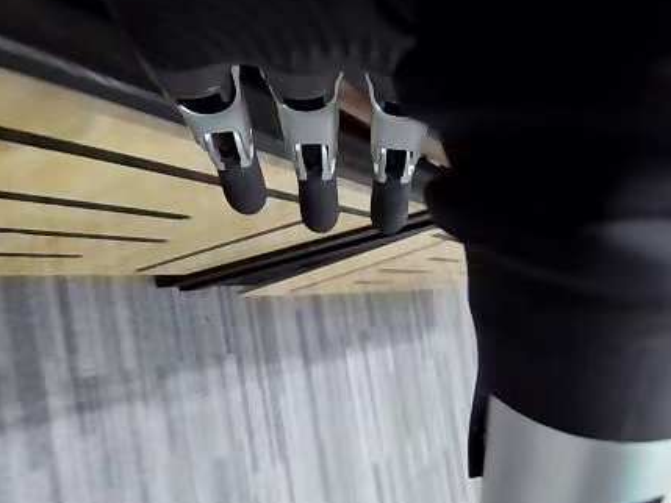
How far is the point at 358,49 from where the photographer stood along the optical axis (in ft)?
0.243

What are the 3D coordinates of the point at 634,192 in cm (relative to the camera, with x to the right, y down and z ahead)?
(3.6, -0.7, 5.4)

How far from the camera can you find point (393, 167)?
0.154m

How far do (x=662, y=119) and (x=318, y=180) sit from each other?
0.123 m

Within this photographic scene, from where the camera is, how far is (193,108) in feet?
0.405

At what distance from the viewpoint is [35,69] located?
20.4 centimetres

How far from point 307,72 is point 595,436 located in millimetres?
78

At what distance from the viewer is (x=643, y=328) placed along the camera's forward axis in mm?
57

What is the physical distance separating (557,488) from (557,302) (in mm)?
39

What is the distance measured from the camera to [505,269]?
68 mm

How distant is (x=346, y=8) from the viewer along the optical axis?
67mm

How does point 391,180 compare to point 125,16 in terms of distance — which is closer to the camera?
point 125,16

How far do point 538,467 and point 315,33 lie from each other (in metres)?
0.081

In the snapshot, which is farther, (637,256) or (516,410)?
(516,410)

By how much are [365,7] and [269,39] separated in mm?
20

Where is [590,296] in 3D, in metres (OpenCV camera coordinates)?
(0.034, 0.006, 0.058)

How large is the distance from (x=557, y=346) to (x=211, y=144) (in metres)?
0.111

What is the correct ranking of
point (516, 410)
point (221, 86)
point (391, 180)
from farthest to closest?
point (391, 180)
point (221, 86)
point (516, 410)

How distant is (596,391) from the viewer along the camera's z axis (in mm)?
65

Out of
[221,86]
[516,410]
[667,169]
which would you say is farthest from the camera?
[221,86]

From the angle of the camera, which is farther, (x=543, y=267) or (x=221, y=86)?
(x=221, y=86)

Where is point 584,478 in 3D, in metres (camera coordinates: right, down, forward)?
(0.042, 0.039, 0.072)

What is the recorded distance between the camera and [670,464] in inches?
2.87
